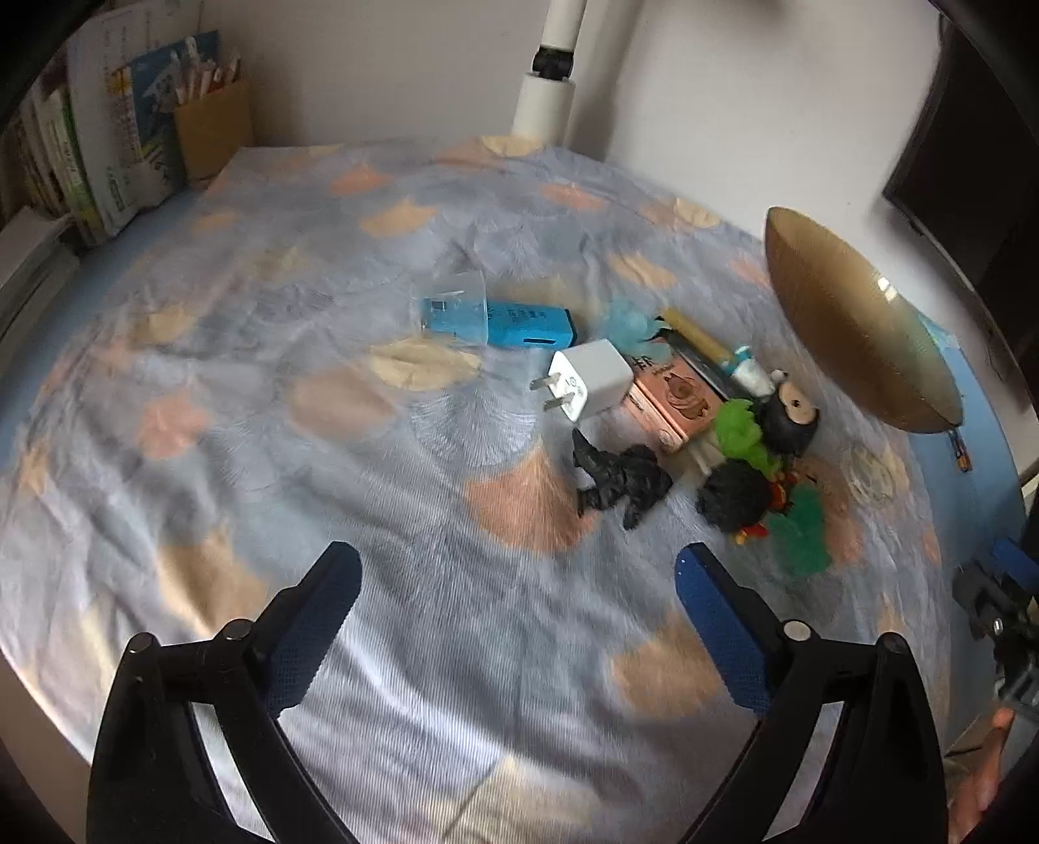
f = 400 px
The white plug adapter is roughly 3.7 centimetres across.
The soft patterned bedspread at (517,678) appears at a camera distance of 12.1 centimetres.
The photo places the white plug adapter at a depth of 16.7 centimetres.
